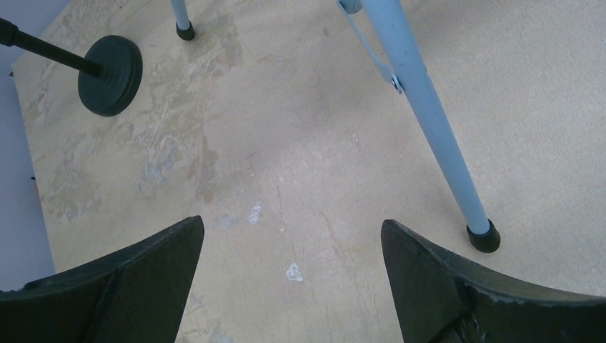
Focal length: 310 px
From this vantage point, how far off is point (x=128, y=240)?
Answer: Its depth is about 14.9 inches.
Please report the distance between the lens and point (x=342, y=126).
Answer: 11.3 inches, roughly.
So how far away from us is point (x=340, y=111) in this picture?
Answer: Estimated at 11.4 inches.
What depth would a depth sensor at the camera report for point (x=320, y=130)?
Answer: The depth is 11.6 inches.
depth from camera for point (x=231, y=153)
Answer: It's 13.0 inches away.
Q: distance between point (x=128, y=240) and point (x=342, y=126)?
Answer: Around 11.7 inches.
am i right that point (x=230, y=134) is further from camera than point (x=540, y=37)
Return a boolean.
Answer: true
